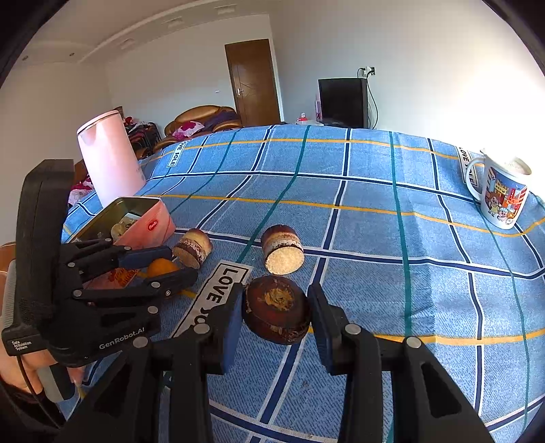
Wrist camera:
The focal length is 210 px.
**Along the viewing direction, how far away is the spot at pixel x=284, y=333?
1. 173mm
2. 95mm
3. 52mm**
2.

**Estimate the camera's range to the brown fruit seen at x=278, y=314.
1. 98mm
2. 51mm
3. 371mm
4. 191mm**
1.

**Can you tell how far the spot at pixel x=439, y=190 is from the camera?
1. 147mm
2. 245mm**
2.

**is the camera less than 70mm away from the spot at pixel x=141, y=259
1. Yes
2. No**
2.

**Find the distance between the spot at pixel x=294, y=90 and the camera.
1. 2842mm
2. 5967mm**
1.

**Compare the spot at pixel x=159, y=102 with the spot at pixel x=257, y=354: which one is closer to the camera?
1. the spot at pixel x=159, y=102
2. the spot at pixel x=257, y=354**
2.

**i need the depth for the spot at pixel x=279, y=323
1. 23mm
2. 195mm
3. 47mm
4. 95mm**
4.

